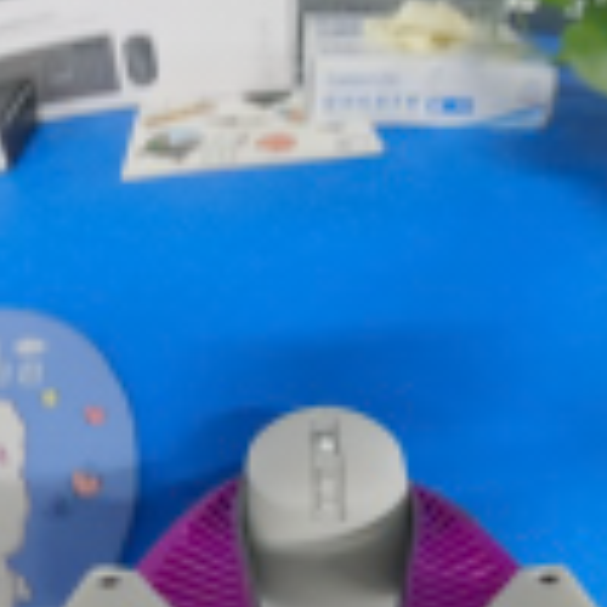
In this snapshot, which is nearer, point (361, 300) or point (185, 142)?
point (361, 300)

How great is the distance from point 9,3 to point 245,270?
354mm

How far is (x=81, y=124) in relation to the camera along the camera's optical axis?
0.459 m

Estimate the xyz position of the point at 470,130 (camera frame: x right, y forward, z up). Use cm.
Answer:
(14.7, 43.5, 15.2)

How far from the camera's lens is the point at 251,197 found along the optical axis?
0.368 metres

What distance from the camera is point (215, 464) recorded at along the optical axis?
23.3 cm

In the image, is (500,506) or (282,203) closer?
(500,506)

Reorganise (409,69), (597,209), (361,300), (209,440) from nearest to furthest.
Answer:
(209,440)
(361,300)
(597,209)
(409,69)

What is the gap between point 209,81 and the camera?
46.5 centimetres

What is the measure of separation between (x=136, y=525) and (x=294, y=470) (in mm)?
124

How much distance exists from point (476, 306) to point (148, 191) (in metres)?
0.245

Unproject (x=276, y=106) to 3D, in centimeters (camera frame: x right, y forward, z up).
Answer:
(-2.6, 46.0, 17.9)

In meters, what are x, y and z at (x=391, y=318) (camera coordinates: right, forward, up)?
(0.048, 0.291, -0.008)

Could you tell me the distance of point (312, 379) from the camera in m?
0.265

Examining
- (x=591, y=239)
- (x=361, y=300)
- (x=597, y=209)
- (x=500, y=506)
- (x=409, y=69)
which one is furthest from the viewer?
(x=409, y=69)

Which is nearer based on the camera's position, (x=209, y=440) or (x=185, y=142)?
(x=209, y=440)

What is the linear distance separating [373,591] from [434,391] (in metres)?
0.145

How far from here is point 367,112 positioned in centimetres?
42.8

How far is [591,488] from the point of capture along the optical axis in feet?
0.704

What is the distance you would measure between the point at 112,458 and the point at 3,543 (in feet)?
0.232

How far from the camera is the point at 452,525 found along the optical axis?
0.121 metres

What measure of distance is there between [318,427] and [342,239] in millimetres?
212

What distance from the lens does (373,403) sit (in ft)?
0.833
